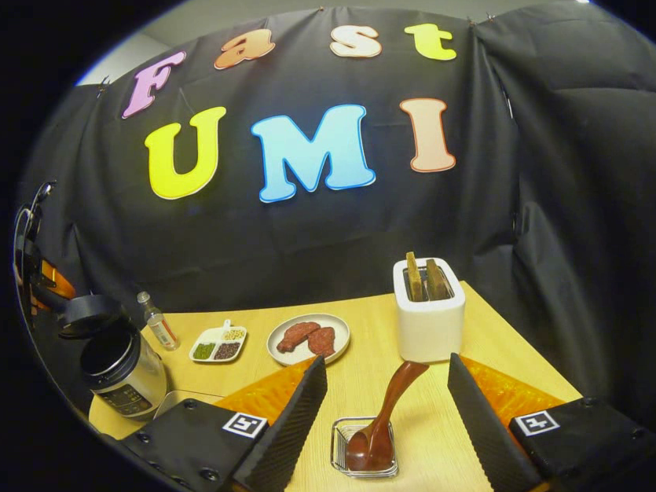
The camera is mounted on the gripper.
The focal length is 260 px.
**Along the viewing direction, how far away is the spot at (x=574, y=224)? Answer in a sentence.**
The spot at (x=574, y=224) is at a depth of 50.5 cm.

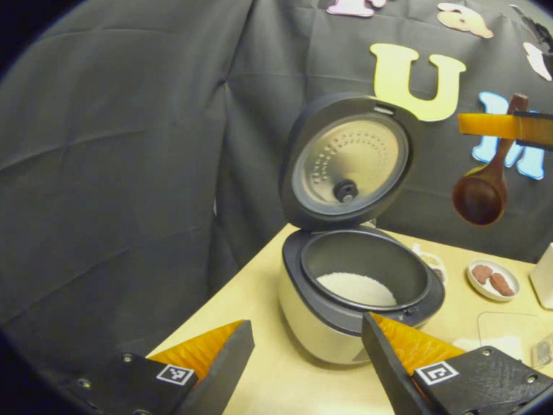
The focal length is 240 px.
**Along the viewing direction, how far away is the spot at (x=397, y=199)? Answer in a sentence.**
The spot at (x=397, y=199) is at a depth of 77.6 cm.

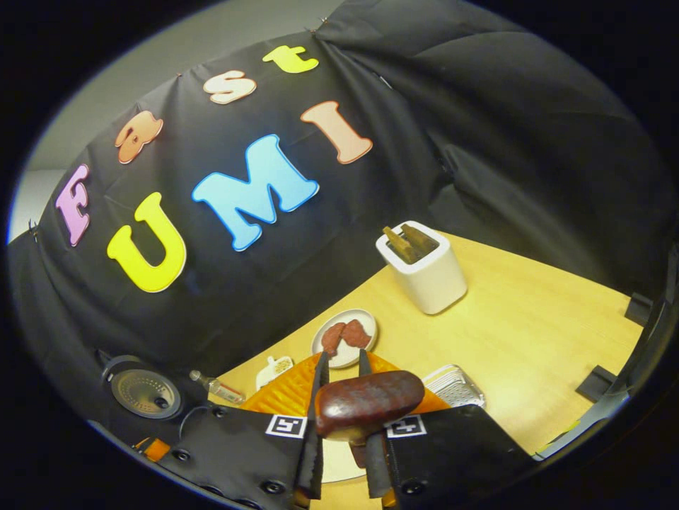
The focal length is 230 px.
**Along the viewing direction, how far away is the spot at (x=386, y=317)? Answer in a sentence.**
The spot at (x=386, y=317) is at a depth of 58.7 cm.

